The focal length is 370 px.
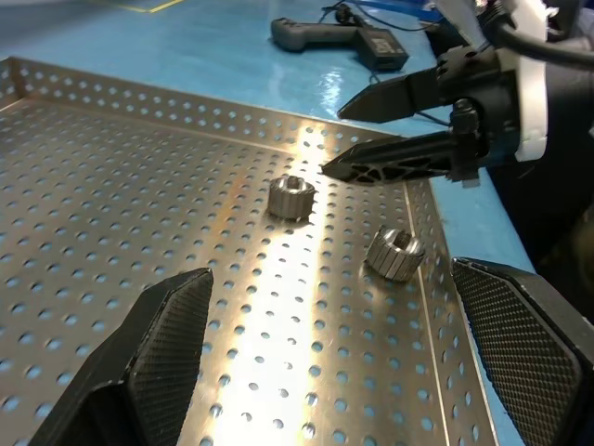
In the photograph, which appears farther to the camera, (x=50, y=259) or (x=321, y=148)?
(x=321, y=148)

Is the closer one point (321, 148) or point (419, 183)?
point (419, 183)

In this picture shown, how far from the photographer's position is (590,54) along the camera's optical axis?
0.125 metres

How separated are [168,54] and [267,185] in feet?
1.007

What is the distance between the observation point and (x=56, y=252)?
0.220 meters

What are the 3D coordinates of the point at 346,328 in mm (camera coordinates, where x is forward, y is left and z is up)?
(211, -29, -60)

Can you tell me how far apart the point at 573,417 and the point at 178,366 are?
75 millimetres

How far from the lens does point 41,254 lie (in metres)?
0.218

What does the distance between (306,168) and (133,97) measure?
17.2 cm

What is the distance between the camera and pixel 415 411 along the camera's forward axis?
180mm

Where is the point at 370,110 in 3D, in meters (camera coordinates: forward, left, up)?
(0.286, -0.058, 0.090)

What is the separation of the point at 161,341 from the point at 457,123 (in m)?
0.166

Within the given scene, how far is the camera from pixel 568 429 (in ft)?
0.209

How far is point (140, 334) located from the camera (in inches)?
2.71

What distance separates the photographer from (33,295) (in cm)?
19.7

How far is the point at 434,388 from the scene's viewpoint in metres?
0.189

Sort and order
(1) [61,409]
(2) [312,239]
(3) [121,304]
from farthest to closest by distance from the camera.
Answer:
(2) [312,239]
(3) [121,304]
(1) [61,409]

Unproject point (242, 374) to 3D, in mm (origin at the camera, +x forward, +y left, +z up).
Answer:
(182, 27, -75)

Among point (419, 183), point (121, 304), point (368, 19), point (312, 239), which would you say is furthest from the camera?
point (368, 19)

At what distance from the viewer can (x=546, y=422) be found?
2.63 inches

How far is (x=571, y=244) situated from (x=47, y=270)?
1.062 meters

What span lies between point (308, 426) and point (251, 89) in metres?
0.376

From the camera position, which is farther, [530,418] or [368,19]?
[368,19]
